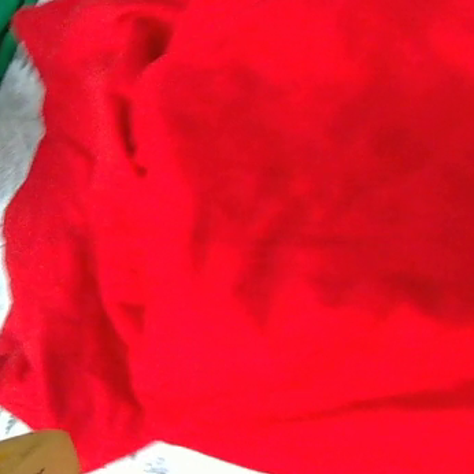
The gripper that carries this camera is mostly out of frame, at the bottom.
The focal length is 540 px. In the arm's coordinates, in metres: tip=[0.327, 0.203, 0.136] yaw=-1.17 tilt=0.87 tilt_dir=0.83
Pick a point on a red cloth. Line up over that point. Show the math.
Red cloth: pixel (381, 208)
Going straight down, the gripper lands at: (462, 440)
Gap right in the picture ≈ -0.021 m
Gap up in the picture ≈ 0.089 m
Picture right, in the arm's axes = (cos(yaw), sin(yaw)) = (cos(-1.17), sin(-1.17)) = (0.390, -0.921)
Picture up, in the arm's axes = (-sin(yaw), cos(yaw)) = (0.921, 0.390)
Move = gap right * picture right + gap up * picture up = -0.021 * (0.390, -0.921) + 0.089 * (0.921, 0.390) = (0.074, 0.054) m
Target = tip + move = (0.327, 0.203) + (0.074, 0.054) = (0.401, 0.257) m
Distance to move = sqrt(0.074^2 + 0.054^2) = 0.092 m
Lined up before the move (within 0.02 m)? 0.092 >= 0.02, so no
